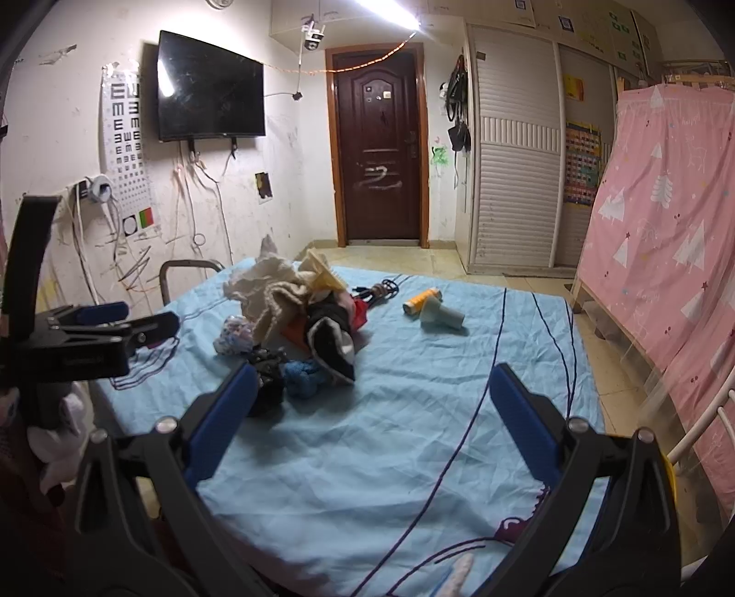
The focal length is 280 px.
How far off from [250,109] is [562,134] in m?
2.20

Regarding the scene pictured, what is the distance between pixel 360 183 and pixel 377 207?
288mm

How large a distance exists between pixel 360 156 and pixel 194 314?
2.53m

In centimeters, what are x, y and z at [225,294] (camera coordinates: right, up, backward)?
(-16.1, -0.5, -28.0)

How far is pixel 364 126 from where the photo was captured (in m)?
2.37

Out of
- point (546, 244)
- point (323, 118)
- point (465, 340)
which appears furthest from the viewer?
point (323, 118)

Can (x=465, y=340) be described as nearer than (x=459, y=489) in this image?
No

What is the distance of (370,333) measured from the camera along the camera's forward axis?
313 mm

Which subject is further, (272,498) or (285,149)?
(285,149)

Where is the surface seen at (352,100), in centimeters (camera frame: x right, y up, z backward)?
(-18.9, 179.4, -225.8)

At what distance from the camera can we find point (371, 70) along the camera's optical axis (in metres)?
2.10

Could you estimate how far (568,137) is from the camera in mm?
1568

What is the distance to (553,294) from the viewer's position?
1818 mm

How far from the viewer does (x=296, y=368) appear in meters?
0.22

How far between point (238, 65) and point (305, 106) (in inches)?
46.83

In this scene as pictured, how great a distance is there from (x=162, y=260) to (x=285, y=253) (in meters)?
1.33

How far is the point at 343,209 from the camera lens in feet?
8.85

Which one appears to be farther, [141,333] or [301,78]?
[301,78]

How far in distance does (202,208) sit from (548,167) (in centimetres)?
228.9

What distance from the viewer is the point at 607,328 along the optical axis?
1221mm

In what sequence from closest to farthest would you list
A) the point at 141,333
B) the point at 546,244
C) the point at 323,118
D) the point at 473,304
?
the point at 141,333, the point at 473,304, the point at 546,244, the point at 323,118

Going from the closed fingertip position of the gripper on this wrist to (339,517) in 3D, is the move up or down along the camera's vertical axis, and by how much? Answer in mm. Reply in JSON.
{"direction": "down", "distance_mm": 102}

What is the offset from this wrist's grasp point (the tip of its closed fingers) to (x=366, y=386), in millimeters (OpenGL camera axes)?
(-6, -49, -110)

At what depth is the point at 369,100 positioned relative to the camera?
2.25 metres

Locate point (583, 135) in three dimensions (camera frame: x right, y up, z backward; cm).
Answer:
(167.4, 122.2, -152.4)

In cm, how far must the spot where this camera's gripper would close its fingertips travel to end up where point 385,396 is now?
11.2

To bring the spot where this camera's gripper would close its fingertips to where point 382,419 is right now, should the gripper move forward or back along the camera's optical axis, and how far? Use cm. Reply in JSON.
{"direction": "forward", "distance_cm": 7.6}
